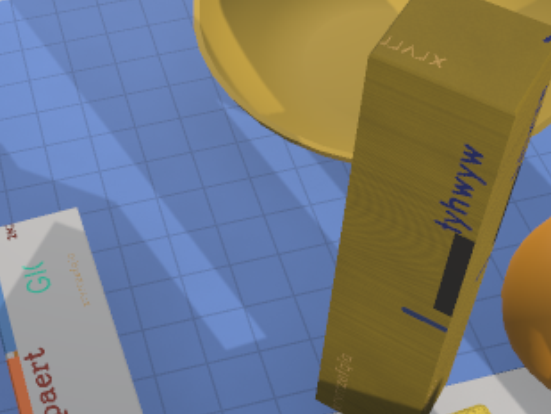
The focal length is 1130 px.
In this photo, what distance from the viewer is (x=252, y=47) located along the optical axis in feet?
1.842

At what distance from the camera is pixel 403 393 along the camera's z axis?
41.9cm

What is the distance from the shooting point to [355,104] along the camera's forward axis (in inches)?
21.70

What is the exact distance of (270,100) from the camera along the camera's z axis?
21.26 inches

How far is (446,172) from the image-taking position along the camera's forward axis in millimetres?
321
